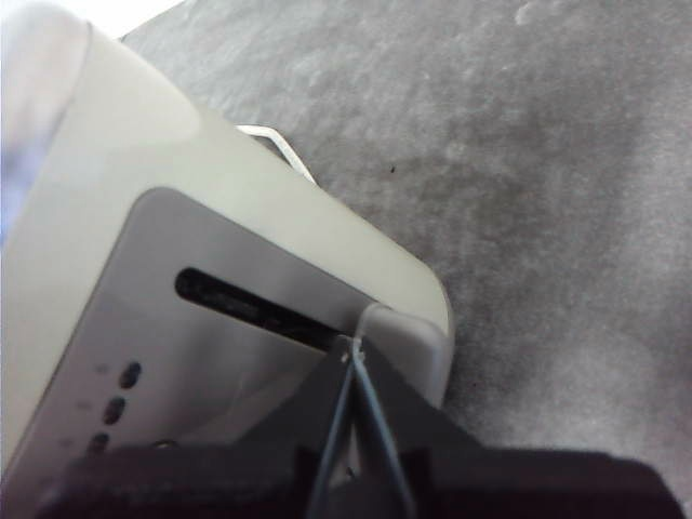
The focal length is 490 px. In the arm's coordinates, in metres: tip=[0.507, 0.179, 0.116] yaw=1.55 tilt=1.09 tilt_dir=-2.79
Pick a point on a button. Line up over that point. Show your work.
Button: pixel (406, 344)
Spot straight below the gripper: (495, 450)
Gap right in the image ≈ -0.004 m
Gap up in the image ≈ 0.023 m
Image right, in the arm's axes = (cos(yaw), sin(yaw)) = (cos(1.55), sin(1.55)) = (0.021, 1.000)
Image up, in the arm's axes = (-sin(yaw), cos(yaw)) = (-1.000, 0.021)
Move = gap right × image right + gap up × image up = -0.004 × (0.021, 1.000) + 0.023 × (-1.000, 0.021) = (-0.023, -0.004) m
Target = tip + move = (0.507, 0.179) + (-0.023, -0.004) = (0.484, 0.175) m
Distance to move = √((-0.023)² + (-0.004)²) = 0.023 m
Lined up before the move (within 0.02 m)? 0.023 ≥ 0.02, so no
